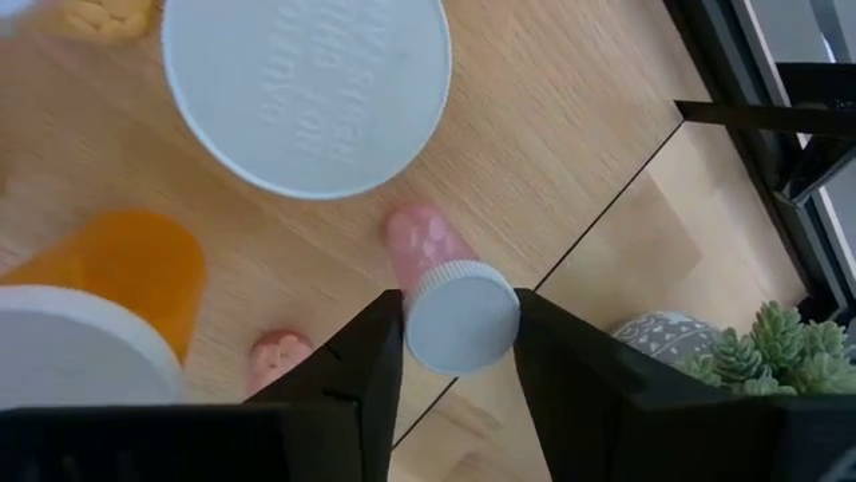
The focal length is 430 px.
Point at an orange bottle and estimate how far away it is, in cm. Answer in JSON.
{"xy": [141, 245], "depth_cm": 11.8}
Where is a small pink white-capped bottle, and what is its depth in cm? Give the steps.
Position in the image: (462, 305)
Edges: (405, 296), (503, 277)
Apparent size = sqrt((503 - 405)**2 + (296 - 277)**2) = 100 px
Physical size ~ 2.2 cm
Depth = focal length * physical size / apparent size = 430 * 2.2 / 100 = 9.5 cm
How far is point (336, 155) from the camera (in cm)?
7.2
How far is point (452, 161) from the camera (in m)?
0.152
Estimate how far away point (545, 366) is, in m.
0.083
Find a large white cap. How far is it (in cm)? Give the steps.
Position in the image: (310, 79)
Edges: (175, 99), (444, 99)
Apparent size = 444 - 175 = 269 px
Physical size ~ 4.2 cm
Depth = focal length * physical size / apparent size = 430 * 4.2 / 269 = 6.7 cm
